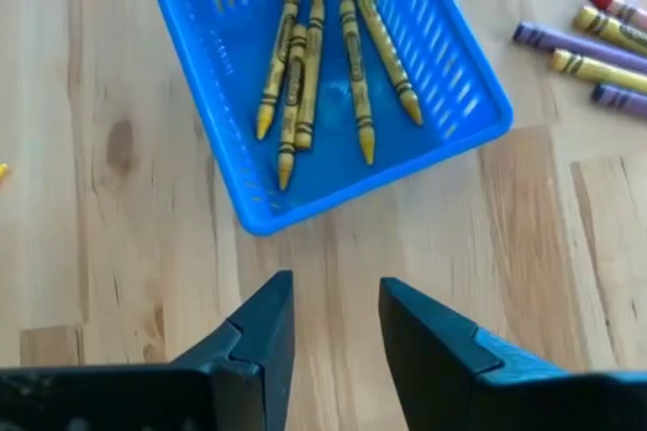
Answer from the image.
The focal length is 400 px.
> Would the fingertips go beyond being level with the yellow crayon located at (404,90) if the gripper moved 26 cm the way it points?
Yep.
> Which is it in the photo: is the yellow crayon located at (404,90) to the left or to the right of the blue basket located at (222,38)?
Right.
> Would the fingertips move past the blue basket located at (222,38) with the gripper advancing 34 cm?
Yep.
